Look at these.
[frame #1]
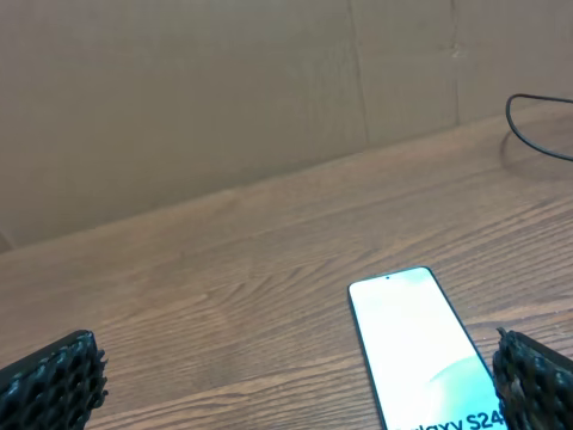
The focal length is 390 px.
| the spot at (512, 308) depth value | 29.4cm |
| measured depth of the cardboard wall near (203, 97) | 58.1cm |
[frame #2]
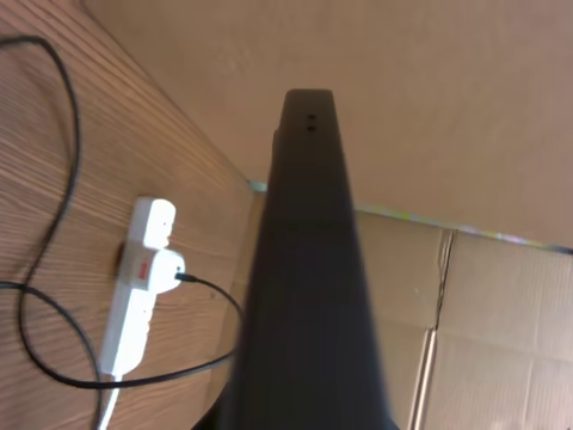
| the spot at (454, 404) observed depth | 8.1cm |
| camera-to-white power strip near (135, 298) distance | 44.0cm |
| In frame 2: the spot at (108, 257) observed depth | 41.8cm |
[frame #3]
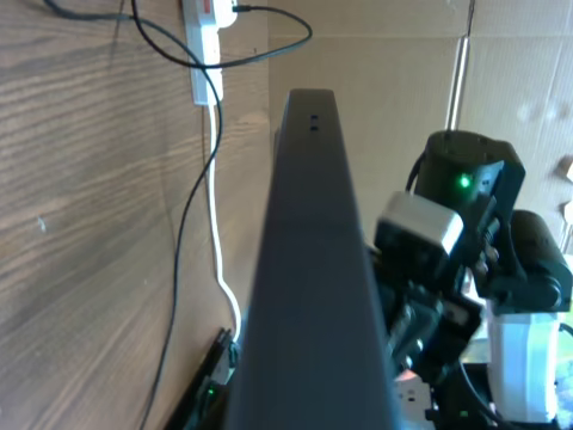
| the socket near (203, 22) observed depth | 48.9cm |
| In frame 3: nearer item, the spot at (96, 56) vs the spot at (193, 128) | the spot at (96, 56) |
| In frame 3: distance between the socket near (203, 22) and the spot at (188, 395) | 51.2cm |
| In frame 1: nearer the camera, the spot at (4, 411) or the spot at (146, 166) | the spot at (4, 411) |
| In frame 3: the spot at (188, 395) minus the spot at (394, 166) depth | -88.6cm |
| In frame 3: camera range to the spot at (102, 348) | 38.5cm |
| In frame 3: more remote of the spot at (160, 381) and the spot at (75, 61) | the spot at (160, 381) |
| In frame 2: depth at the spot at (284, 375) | 4.8cm |
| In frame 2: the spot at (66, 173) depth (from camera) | 34.1cm |
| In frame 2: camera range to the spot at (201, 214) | 63.2cm |
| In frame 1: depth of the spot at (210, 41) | 54.4cm |
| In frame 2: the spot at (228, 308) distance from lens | 85.2cm |
